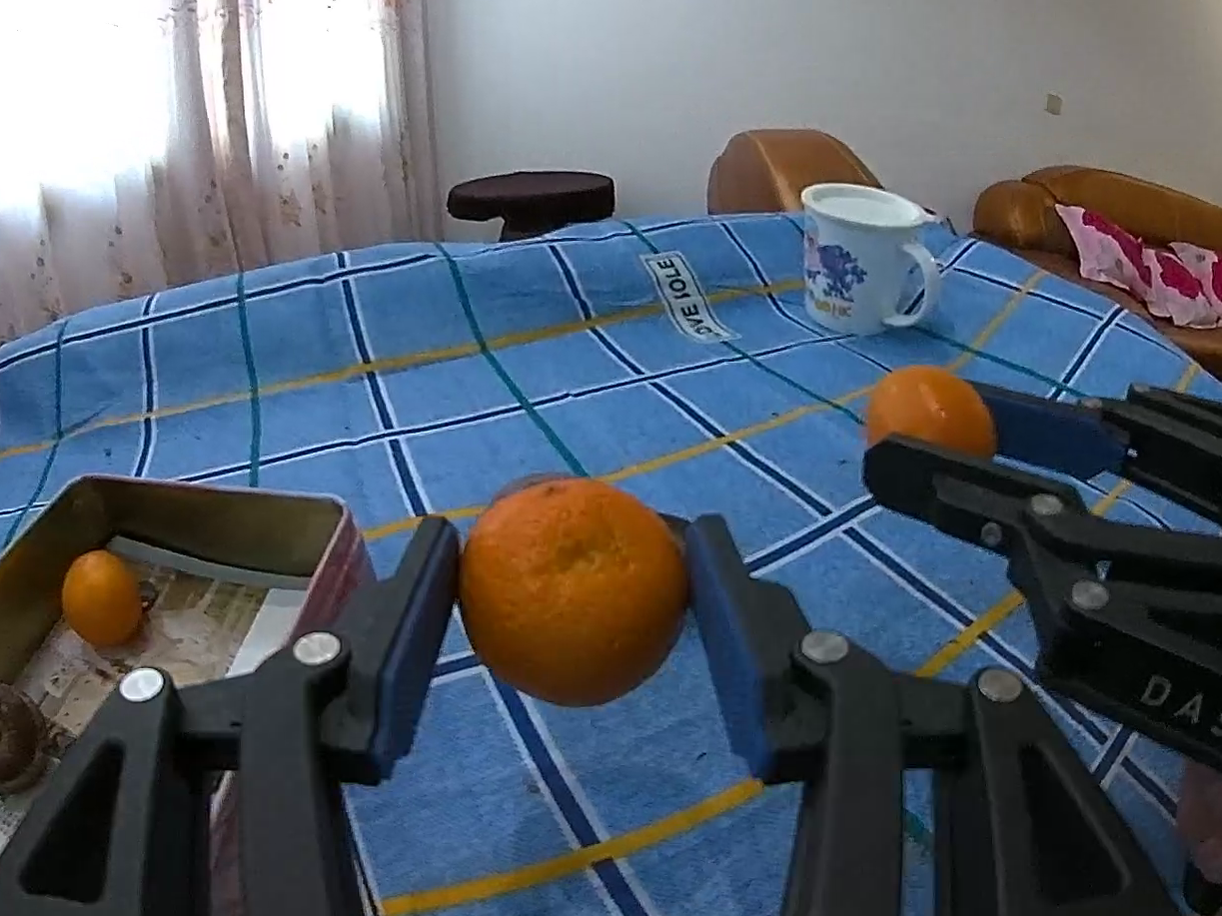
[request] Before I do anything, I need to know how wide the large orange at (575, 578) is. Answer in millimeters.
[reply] about 43 millimeters
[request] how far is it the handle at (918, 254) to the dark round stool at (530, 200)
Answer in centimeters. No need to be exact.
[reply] about 172 centimeters
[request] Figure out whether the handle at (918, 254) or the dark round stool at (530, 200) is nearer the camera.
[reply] the handle
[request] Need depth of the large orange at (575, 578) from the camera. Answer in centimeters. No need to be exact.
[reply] about 10 centimeters
